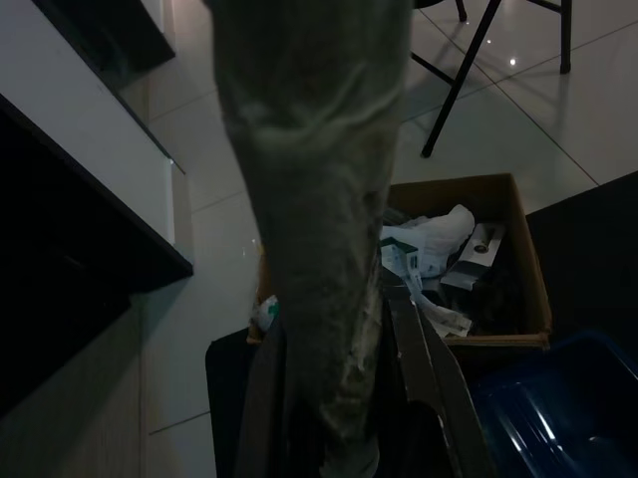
Tell me the distance from the camera to the spot at pixel (395, 312). (in inches)
Answer:
The camera is 3.0in from the spot at pixel (395, 312).
Tell me the distance from the camera to the box at (469, 269). (in inches)
Answer:
The camera is 24.6in from the box at (469, 269).
Tell me the distance from the camera to the spot at pixel (230, 330). (in inches)
Answer:
The camera is 31.7in from the spot at pixel (230, 330).
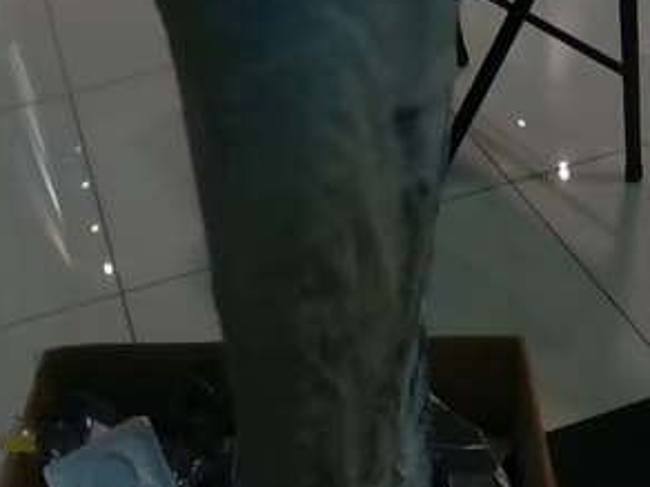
Tell me the distance from the camera to the spot at pixel (548, 236). (in inches)
Answer:
The camera is 42.5in from the spot at pixel (548, 236).
Tell me the distance from the camera to the box at (499, 392). (in inches)
Answer:
The camera is 29.4in from the box at (499, 392).
Tell me the distance from the camera to the spot at pixel (602, 210). (in inches)
Answer:
The camera is 43.7in from the spot at pixel (602, 210).
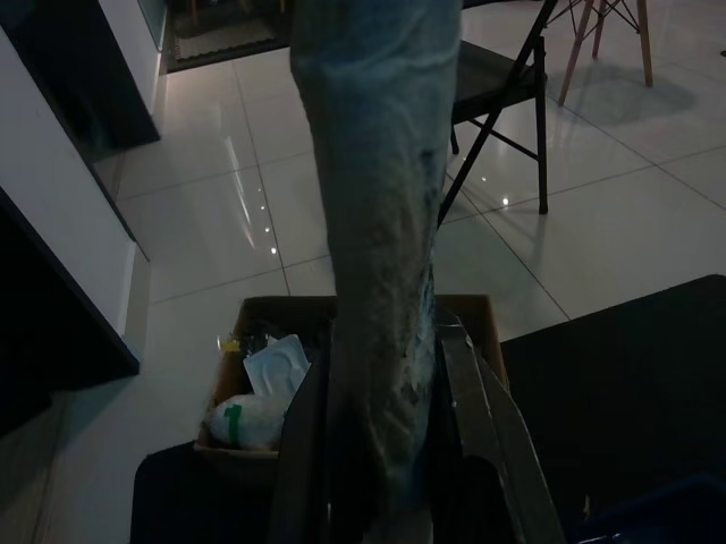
Tell me the distance from the camera to the spot at pixel (179, 396). (in inches)
Answer:
The camera is 33.2in from the spot at pixel (179, 396).
Tell me the distance from the camera to the spot at pixel (497, 213). (in inches)
Answer:
The camera is 44.7in from the spot at pixel (497, 213).
Tell me the distance from the camera to the spot at pixel (534, 200). (in inches)
Answer:
The camera is 45.6in from the spot at pixel (534, 200).
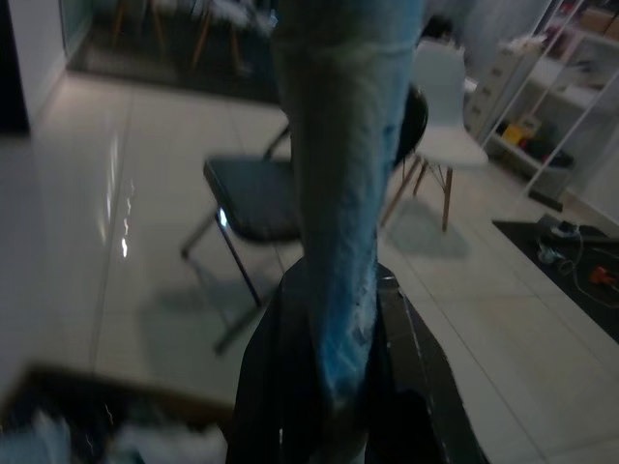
Tell me the distance from the camera to the spot at pixel (459, 406). (in inches)
Answer:
The camera is 2.5in from the spot at pixel (459, 406).
Tell me the distance from the camera to the spot at pixel (154, 321). (in inches)
Answer:
The camera is 38.0in from the spot at pixel (154, 321).
Tell me the distance from the camera to the spot at pixel (370, 302). (in inches)
Answer:
The camera is 2.5in from the spot at pixel (370, 302).
